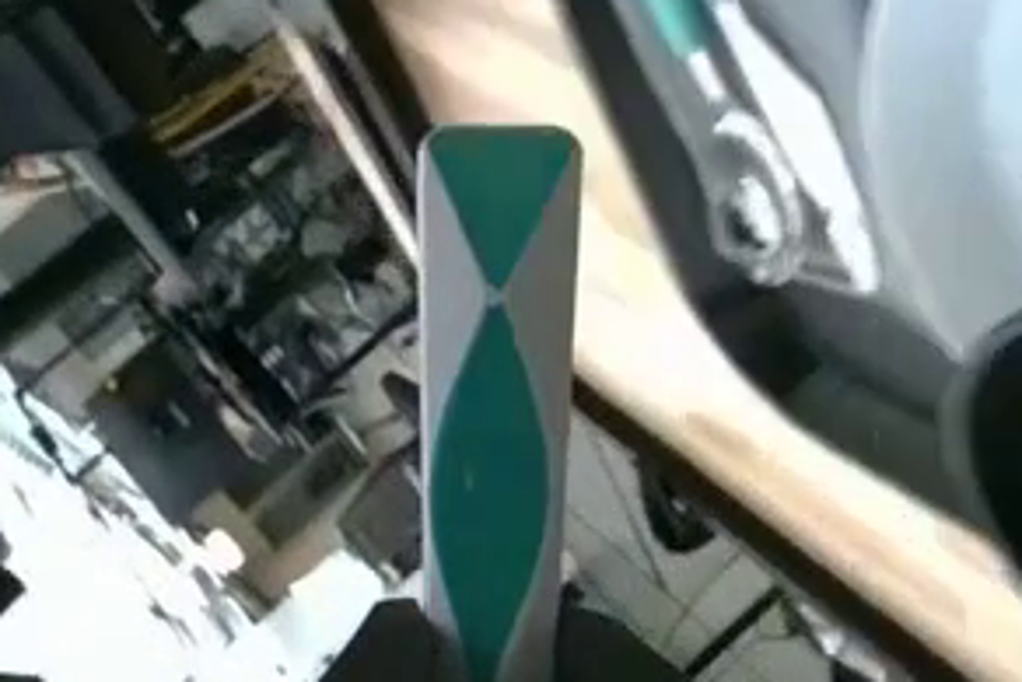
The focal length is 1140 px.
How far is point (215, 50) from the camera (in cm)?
54.4
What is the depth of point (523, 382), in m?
0.093
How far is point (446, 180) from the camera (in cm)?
9.2
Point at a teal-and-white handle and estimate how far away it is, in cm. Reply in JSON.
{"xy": [495, 194], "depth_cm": 9.2}
